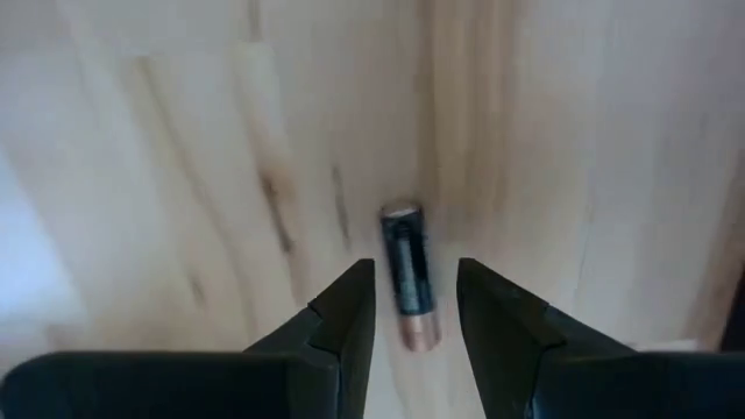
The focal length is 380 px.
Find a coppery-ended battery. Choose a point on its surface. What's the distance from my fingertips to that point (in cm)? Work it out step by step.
Where the fingertips would meet: at (416, 280), depth ≈ 10.9 cm
Coppery-ended battery: at (402, 215), depth ≈ 10.9 cm
Forward = object depth − fingertip depth = 10.9 − 10.9 = 0.0 cm
Right of the fingertips ≈ -0.4 cm
Down from the fingertips ≈ -1.8 cm
Straight-line distance = √(forward² + right² + down²) = √(0.0² + (-0.4)² + (-1.8)²) = 1.8 cm
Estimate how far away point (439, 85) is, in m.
0.100
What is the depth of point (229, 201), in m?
0.116
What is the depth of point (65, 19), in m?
0.097
